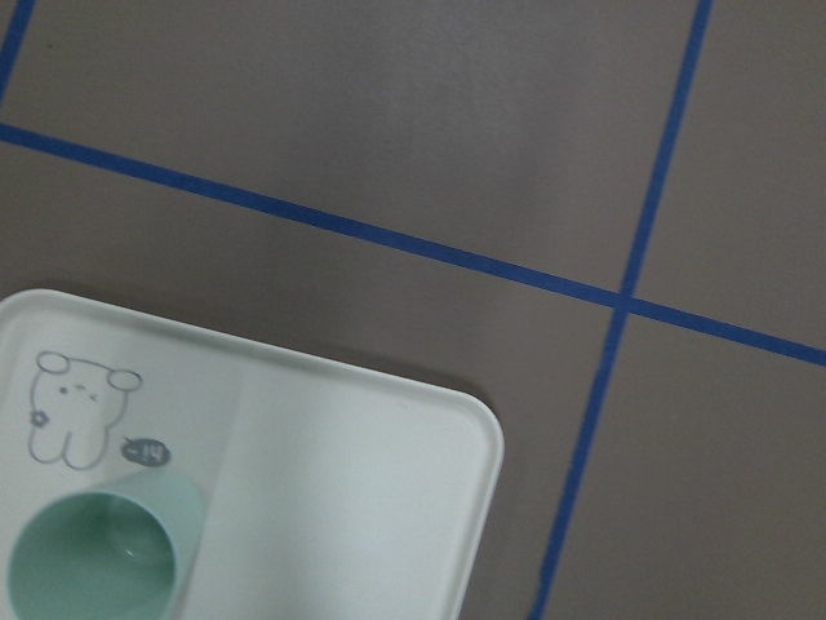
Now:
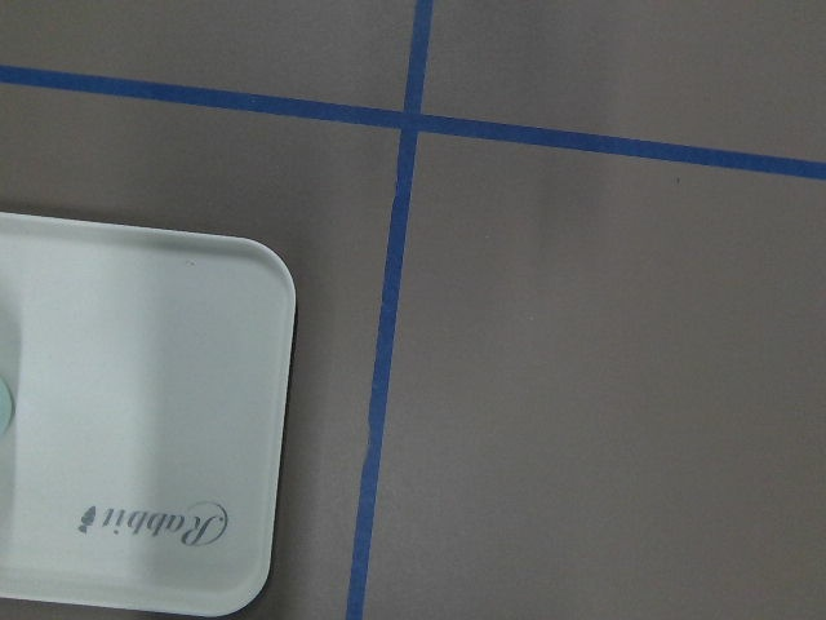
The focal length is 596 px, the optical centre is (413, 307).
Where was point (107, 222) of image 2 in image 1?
[330, 354]
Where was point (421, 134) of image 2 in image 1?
[630, 315]
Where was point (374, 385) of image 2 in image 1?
[554, 545]
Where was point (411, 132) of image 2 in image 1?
[622, 312]
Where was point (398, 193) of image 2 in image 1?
[603, 366]
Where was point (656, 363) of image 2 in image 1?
[807, 555]
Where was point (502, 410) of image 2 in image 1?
[667, 583]
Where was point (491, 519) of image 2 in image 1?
out of view
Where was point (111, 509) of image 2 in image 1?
out of view
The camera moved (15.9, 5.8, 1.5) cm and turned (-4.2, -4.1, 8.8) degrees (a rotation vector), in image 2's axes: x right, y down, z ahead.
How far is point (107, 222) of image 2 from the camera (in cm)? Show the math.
Same point in image 1: (330, 354)
Lens distortion: small
Without the rotation = (330, 354) rotated by (4.2, 4.1, -8.8) degrees = (378, 319)
Parallax in x = 378 - 107 = 271 px
Pixels from centre = 378 - 413 = -35 px
Depth = (focal length * move right - pixels from centre * move ahead) / parallax = (596 * 15.9 - (-35) * 1.5) / 271 = (9476.4 - (-52.5)) / 271 = 9528.9 / 271 = 35.2 cm
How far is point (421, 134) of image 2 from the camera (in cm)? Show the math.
Same point in image 1: (630, 315)
Lens distortion: small
Without the rotation = (630, 315) rotated by (4.2, 4.1, -8.8) degrees = (676, 233)
Parallax in x = 676 - 421 = 255 px
Pixels from centre = 676 - 413 = 263 px
Depth = (focal length * move right - pixels from centre * move ahead) / parallax = (596 * 15.9 - 263 * 1.5) / 255 = (9476.4 - 394.5) / 255 = 9081.9 / 255 = 35.6 cm
